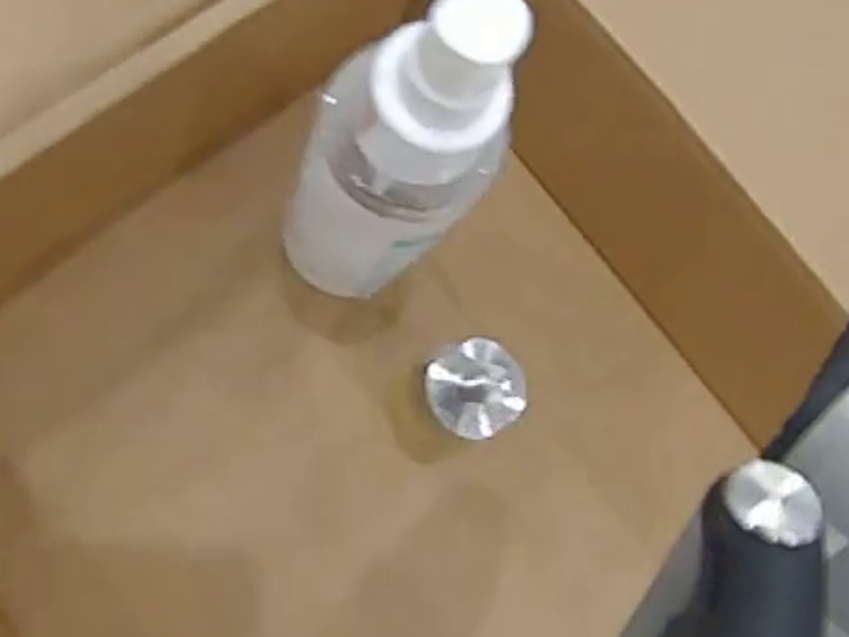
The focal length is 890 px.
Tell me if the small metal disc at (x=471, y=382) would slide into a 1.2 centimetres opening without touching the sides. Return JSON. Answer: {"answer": false}
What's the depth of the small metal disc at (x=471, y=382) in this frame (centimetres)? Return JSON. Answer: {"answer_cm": 25.8}
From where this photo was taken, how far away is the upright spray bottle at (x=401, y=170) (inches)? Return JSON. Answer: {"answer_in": 6.6}
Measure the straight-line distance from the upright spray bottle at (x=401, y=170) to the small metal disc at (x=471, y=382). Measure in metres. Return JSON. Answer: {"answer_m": 0.109}
